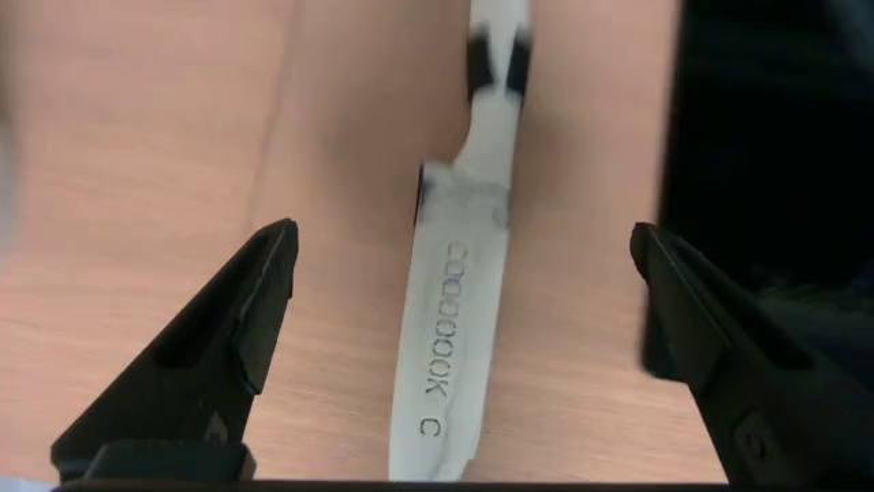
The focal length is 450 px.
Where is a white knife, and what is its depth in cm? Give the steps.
Position in the image: (462, 216)
Endpoints: (415, 234), (507, 246)
Apparent size = √((507 - 415)² + (246 - 234)²) = 93 px
Physical size ≈ 4.2 cm
Depth = focal length · physical size / apparent size = 450 · 4.2 / 93 = 20.3 cm
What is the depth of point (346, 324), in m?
0.206
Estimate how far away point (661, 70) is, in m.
0.228
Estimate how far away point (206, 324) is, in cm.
8.8
